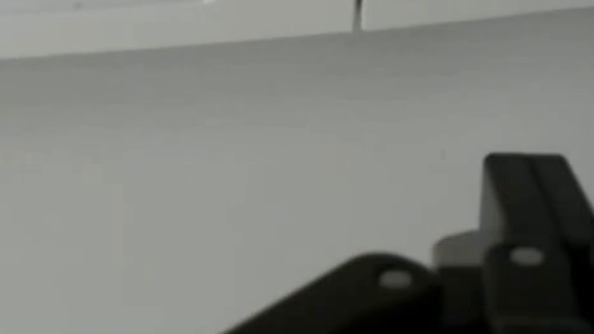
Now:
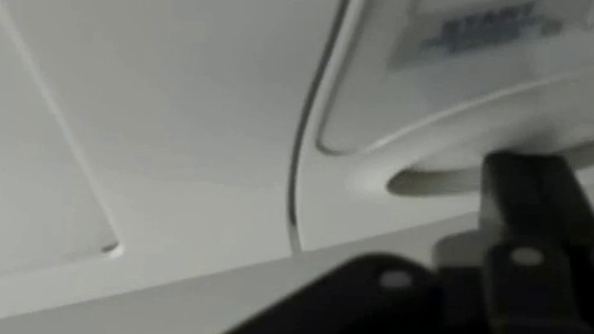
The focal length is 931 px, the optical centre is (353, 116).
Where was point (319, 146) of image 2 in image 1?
out of view
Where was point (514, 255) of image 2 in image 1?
on the gripper
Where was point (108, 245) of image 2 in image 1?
out of view
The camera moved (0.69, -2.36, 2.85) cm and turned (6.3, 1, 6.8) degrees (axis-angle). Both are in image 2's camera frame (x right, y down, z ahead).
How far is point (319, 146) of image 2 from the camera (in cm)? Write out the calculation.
Match in image 1: out of view, so can't triangulate
Depth by eye ≈ 14.7 cm
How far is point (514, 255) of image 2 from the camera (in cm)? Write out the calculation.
Match in image 1: it moves with the camera, so can't triangulate
Depth by eye ≈ 12.7 cm
